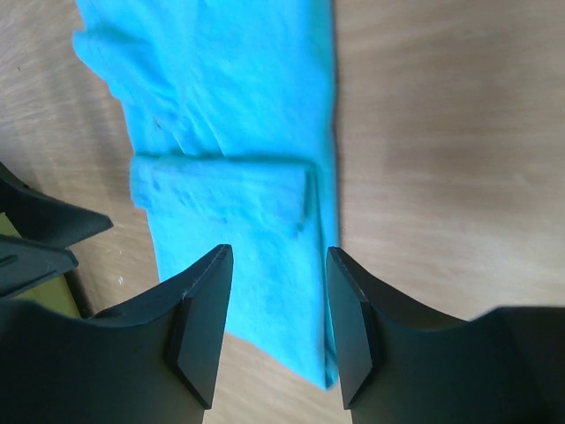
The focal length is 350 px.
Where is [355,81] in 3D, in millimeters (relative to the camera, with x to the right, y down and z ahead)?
(35, -64, 170)

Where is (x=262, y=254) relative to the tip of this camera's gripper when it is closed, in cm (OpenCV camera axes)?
(-1.1, 1.1, 8.2)

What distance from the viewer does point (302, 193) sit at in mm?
191

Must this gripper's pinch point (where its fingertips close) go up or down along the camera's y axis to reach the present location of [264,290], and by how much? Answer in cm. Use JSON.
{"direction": "down", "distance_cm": 3.7}

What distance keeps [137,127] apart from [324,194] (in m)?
0.178

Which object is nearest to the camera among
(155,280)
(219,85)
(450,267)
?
(450,267)

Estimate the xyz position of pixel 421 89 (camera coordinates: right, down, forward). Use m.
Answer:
(0.061, -0.054, 0.153)

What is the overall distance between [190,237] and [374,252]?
15.2 centimetres

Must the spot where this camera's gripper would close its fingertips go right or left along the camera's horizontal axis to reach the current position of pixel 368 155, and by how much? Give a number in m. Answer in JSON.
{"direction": "right", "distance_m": 0.047}

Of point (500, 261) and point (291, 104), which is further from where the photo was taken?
point (291, 104)

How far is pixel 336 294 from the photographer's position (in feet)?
0.399

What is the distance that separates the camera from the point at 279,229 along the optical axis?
0.699ft

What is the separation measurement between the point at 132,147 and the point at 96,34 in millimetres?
96

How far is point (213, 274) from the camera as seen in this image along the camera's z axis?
0.108m

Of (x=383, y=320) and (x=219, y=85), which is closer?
(x=383, y=320)

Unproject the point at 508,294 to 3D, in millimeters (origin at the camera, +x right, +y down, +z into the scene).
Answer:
(105, 39, 161)

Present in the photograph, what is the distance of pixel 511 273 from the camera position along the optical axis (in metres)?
0.157

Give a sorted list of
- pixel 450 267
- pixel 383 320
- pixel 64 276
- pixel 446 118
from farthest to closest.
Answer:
pixel 64 276 → pixel 450 267 → pixel 446 118 → pixel 383 320

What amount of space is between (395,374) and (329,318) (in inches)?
6.68

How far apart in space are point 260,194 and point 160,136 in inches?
4.47

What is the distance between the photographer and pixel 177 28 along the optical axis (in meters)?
0.215

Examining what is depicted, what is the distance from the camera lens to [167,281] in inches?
3.90

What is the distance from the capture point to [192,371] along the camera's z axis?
0.086 m

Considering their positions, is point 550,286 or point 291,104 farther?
point 291,104

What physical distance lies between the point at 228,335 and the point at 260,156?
0.200 meters

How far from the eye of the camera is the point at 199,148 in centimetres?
23.8

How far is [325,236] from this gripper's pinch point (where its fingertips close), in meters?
0.062
